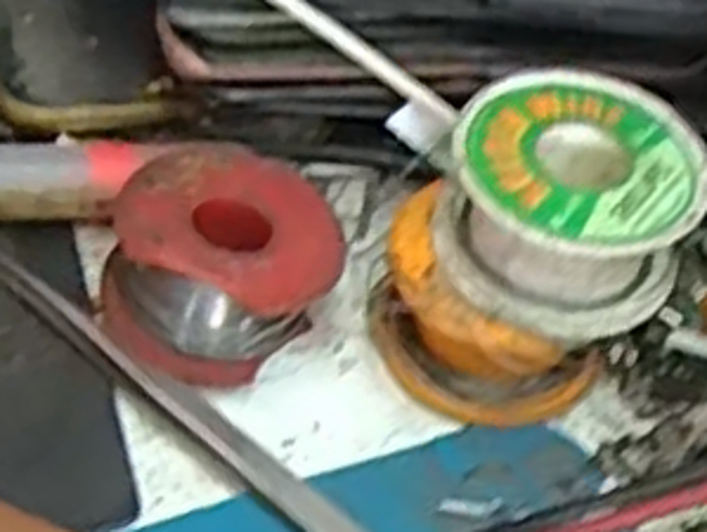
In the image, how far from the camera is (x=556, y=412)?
32.5cm

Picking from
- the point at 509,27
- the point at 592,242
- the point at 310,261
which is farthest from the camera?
the point at 509,27

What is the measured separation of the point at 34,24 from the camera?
1.186 ft

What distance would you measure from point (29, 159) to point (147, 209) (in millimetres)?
41

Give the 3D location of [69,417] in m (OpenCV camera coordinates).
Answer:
(-0.064, 0.034, 0.308)

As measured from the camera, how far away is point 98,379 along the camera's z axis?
1.036 ft

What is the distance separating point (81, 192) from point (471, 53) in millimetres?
103

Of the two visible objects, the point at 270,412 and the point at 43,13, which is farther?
the point at 43,13

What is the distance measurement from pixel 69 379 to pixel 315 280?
0.201 feet

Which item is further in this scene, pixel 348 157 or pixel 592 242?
pixel 348 157

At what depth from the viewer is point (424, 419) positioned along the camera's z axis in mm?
320

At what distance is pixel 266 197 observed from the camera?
0.32 m

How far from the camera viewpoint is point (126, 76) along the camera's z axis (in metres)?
0.36

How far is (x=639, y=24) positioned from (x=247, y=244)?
0.370 feet

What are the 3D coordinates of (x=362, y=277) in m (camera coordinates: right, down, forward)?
(0.002, 0.003, 0.349)

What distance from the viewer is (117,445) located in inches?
12.01

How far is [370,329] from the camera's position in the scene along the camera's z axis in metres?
0.34

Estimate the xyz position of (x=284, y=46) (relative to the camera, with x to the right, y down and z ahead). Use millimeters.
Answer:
(-17, -54, 341)

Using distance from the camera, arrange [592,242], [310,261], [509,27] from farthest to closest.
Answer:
[509,27], [310,261], [592,242]

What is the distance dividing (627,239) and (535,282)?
2.4 cm

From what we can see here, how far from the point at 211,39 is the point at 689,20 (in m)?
0.12

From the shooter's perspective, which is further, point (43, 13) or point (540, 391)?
point (43, 13)

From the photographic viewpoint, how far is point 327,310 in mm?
336
